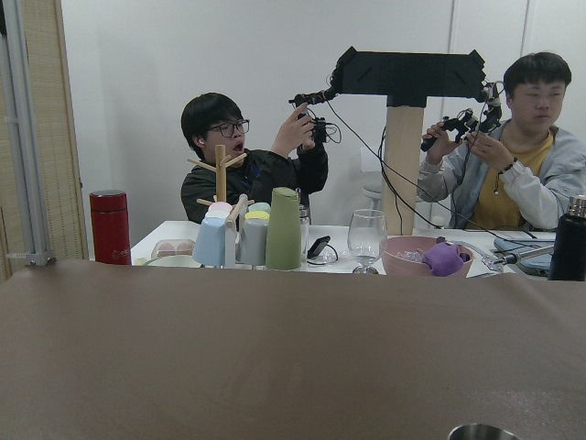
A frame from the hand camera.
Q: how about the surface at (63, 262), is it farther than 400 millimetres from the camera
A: Yes.
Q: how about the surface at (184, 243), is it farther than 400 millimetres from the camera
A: Yes.
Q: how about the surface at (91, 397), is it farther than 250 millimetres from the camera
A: Yes.
